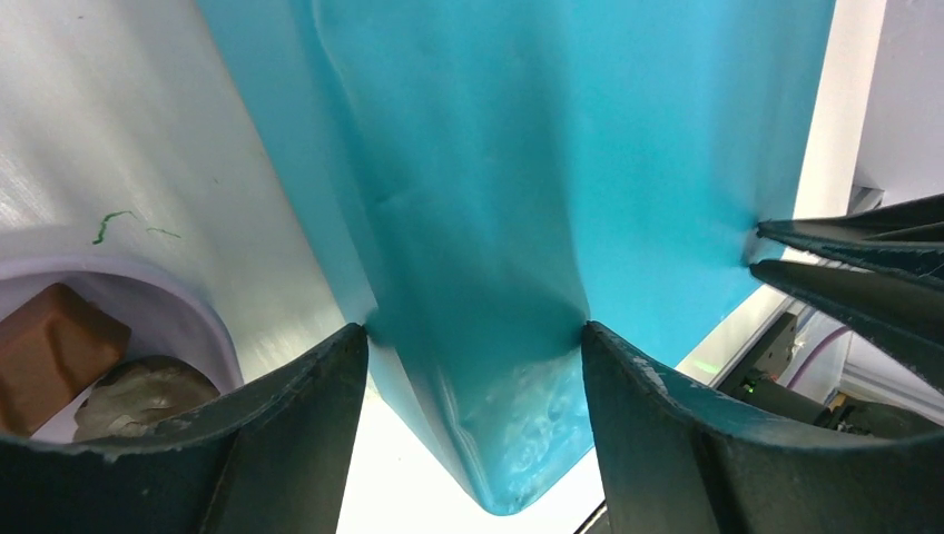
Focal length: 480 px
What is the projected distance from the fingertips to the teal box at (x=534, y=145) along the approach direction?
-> 1.5 centimeters.
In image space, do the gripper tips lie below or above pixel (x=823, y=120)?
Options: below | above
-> below
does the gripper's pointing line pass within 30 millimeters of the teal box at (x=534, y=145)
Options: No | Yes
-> No
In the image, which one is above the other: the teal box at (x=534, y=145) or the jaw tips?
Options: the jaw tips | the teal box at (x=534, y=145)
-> the teal box at (x=534, y=145)
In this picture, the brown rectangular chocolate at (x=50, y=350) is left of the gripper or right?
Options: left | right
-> left
